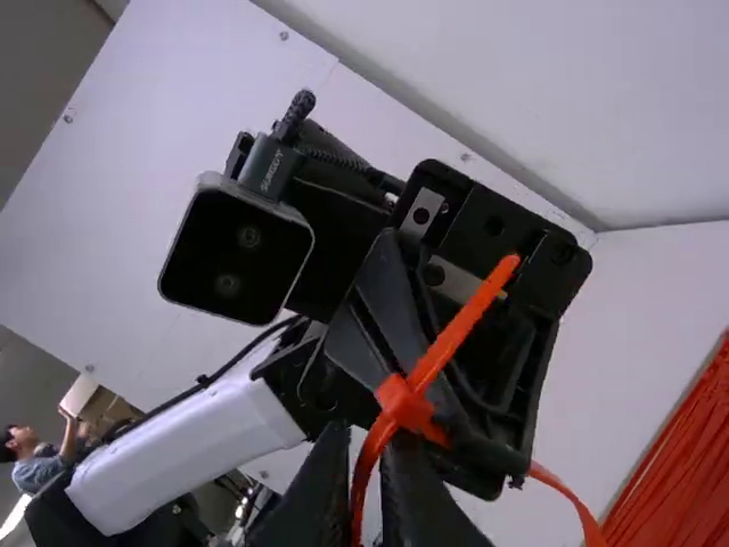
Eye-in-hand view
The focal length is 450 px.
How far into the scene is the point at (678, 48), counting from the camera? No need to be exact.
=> Around 43 cm
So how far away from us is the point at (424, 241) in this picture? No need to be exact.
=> Around 16 cm
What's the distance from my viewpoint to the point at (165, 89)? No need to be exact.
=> Around 83 cm
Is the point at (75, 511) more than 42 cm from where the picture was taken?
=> No
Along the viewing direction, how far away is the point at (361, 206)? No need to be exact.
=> Around 17 cm
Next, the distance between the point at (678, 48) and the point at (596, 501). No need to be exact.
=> Around 49 cm
